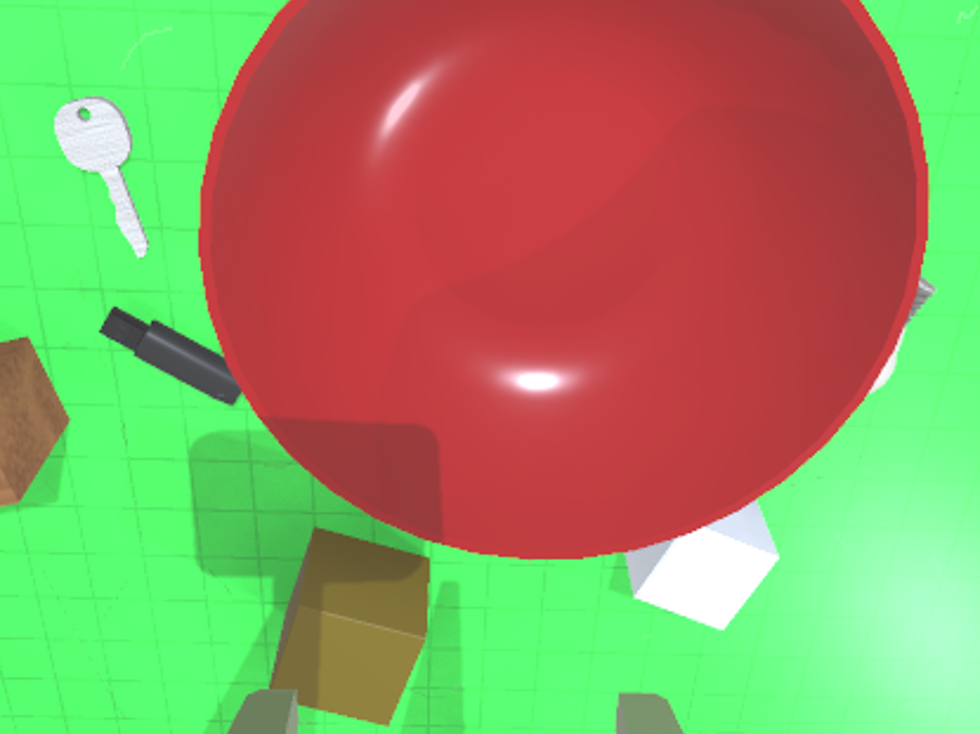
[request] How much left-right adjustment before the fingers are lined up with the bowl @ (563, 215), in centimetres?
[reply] Right by 3.0 centimetres.
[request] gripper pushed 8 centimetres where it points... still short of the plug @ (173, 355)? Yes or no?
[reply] Yes.
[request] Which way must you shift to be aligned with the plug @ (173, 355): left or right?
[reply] Left.
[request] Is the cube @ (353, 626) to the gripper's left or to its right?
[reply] Left.
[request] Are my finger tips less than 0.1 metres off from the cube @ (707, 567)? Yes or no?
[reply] No.
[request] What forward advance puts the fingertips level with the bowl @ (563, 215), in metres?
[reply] 0.199 metres.
